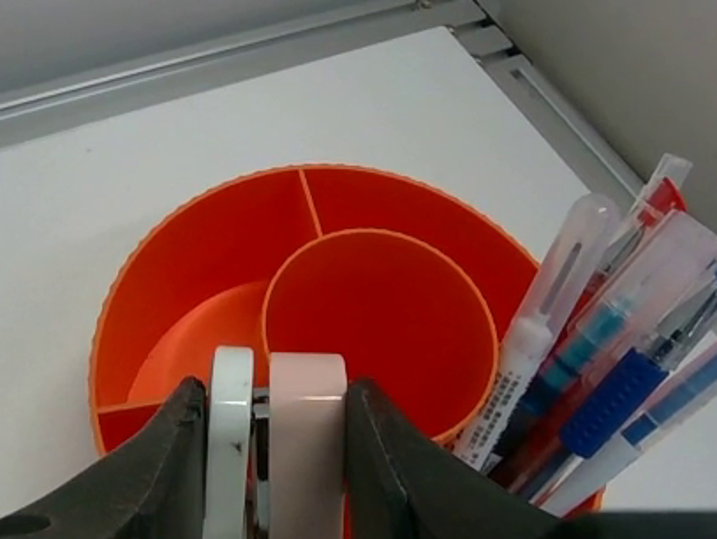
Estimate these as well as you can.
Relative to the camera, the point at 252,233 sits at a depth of 9 inches.
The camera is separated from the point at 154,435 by 4 inches.
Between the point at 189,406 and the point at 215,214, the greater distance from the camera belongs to the point at 215,214.
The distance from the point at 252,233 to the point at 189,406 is 5 inches.
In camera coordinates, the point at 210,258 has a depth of 9 inches.
